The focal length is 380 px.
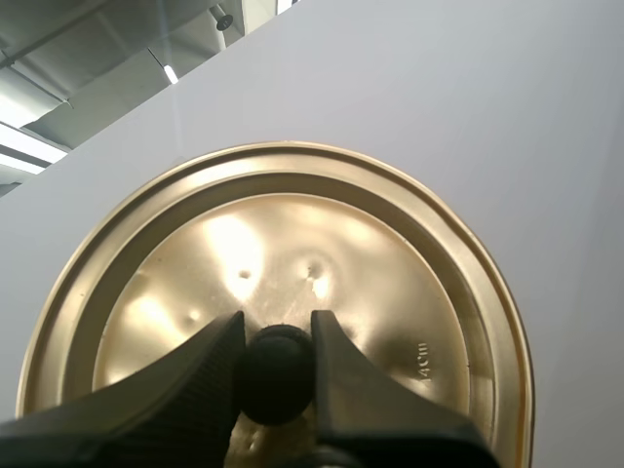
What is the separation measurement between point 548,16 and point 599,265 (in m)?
0.30

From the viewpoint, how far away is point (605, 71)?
0.45 meters

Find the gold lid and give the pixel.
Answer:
[390,293]

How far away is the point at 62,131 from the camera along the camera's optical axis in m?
1.43

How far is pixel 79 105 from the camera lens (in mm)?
1435

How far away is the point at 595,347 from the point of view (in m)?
0.44

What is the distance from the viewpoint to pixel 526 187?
431 mm

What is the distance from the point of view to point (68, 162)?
36.2cm

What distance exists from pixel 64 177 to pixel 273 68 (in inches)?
9.27

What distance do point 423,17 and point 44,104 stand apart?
1.51m

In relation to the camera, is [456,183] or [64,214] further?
[456,183]

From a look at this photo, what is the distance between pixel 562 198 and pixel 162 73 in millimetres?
1485

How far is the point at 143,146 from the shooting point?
1.232 ft

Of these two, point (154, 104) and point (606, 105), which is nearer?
point (154, 104)

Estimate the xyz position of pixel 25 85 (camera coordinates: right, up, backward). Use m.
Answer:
(-1.081, 0.539, -1.385)

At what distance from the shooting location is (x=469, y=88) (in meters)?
0.43

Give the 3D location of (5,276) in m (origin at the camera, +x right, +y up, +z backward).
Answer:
(-0.288, -0.041, -0.345)

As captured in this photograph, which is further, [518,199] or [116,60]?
[116,60]
